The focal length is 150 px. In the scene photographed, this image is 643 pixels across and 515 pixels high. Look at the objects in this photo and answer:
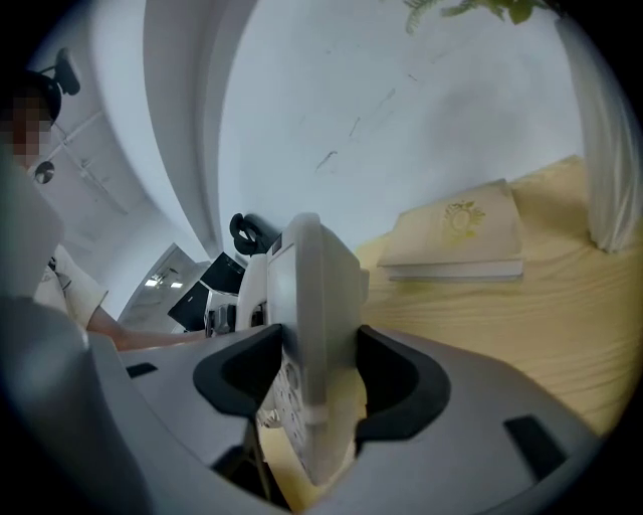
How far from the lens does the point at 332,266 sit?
8.4 centimetres

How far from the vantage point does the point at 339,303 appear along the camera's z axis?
0.272 feet

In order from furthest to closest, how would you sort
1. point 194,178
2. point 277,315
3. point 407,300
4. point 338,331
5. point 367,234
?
point 194,178
point 367,234
point 407,300
point 277,315
point 338,331

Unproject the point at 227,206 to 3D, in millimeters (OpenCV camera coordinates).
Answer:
(-534, -276, 771)

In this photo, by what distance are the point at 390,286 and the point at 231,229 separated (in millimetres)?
668

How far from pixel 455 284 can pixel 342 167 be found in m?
0.319

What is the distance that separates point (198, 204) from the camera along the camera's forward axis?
854 mm

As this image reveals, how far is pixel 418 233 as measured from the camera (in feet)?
0.780

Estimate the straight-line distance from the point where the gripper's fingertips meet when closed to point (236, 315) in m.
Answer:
0.121

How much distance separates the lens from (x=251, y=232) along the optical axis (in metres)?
0.744

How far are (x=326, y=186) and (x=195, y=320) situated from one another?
4.958 feet

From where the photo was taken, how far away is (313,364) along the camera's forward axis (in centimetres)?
6.9

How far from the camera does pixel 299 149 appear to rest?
0.329m

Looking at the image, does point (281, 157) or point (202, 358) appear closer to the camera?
point (202, 358)

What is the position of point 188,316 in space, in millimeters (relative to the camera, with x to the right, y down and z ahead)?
(-1149, 534, 1018)

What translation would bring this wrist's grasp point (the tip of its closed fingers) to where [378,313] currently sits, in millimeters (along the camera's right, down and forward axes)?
(114, 56, 157)

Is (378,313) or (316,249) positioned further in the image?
(378,313)

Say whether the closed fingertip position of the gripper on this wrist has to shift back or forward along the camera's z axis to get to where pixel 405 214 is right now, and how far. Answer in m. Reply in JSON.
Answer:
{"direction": "forward", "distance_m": 0.201}

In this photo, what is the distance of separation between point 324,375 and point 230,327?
0.152m

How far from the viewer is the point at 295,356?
0.244 ft

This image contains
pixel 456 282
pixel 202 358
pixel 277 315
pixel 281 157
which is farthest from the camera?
pixel 281 157

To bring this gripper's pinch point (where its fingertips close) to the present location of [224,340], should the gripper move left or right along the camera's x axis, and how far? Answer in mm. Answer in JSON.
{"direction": "left", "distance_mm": 40}

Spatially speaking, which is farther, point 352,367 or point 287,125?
point 287,125

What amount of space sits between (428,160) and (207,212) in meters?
1.381

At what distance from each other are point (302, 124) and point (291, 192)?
217mm

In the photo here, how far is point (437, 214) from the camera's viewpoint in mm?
223

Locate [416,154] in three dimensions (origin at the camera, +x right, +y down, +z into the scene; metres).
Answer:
(0.176, -0.185, 0.222)
